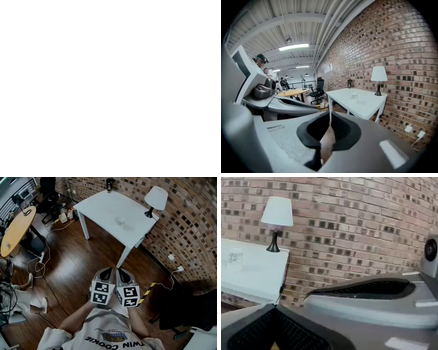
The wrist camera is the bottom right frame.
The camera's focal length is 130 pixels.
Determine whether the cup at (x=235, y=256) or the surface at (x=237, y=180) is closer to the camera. the cup at (x=235, y=256)
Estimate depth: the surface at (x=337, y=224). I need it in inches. about 38.7 in
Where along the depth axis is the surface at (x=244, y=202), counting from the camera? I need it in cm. about 73.9 cm
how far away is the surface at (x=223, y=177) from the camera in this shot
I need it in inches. about 24.2 in
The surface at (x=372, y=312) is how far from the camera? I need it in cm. about 7.9 cm
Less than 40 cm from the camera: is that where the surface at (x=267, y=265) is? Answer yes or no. no
